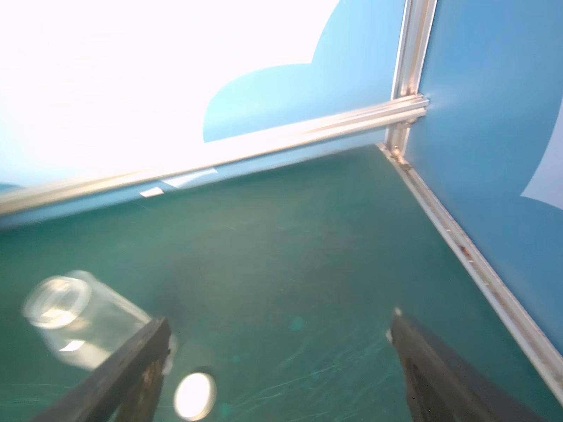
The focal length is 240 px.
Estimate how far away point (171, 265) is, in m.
0.42
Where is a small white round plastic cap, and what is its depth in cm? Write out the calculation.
Pixel: (196, 390)
Edges: (174, 396), (215, 396)
Apparent size = 215 - 174 = 41 px
Real size ≈ 5.0 cm
Distance = focal length · real size / apparent size = 240 · 5.0 / 41 = 29.3 cm
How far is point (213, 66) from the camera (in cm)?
39.6
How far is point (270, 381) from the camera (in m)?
0.28
